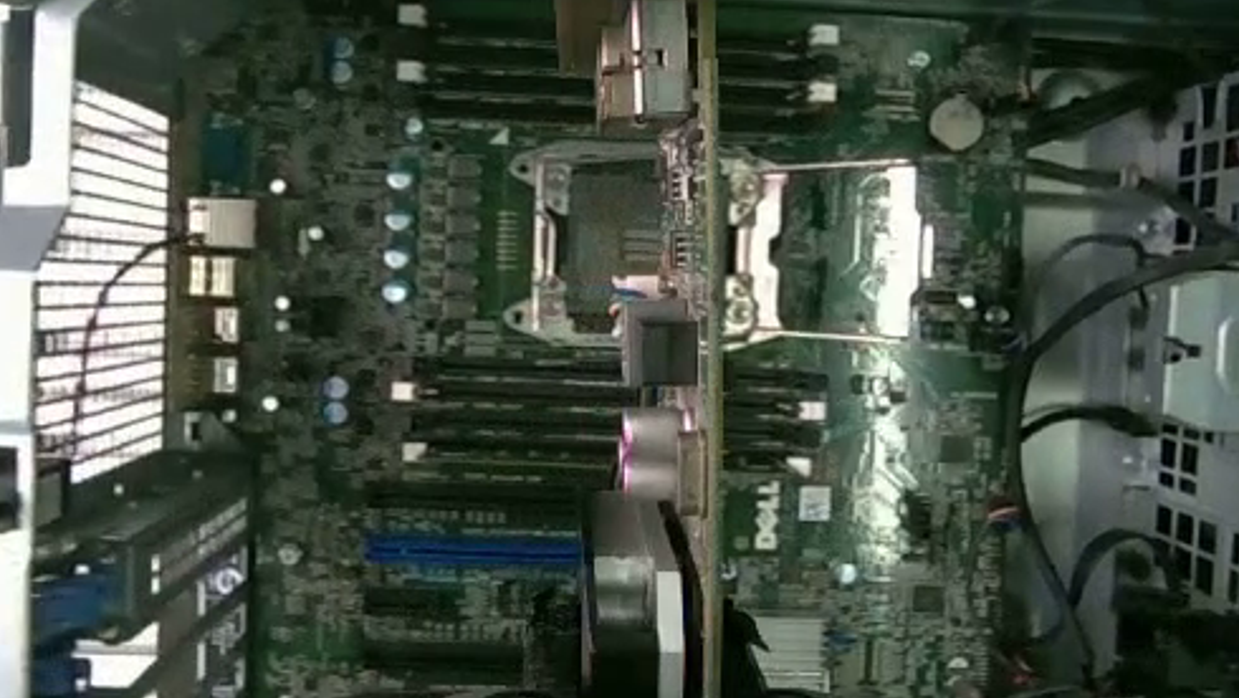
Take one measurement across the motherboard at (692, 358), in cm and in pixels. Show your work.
Real size ≈ 29.7 cm
Edge pixels: (197, 349), (1004, 365)
Size in the image = sqrt((1004 - 197)^2 + (365 - 349)^2) = 807 px
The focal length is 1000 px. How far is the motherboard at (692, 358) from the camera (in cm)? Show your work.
Depth = focal length * real size / size in the image = 1000 * 29.7 / 807 = 36.8 cm
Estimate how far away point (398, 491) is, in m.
0.369
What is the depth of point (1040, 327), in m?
0.377
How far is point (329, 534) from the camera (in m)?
0.373
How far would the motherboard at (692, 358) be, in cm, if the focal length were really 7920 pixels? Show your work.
Depth = focal length * real size / size in the image = 7920 * 29.7 / 807 = 291.5 cm
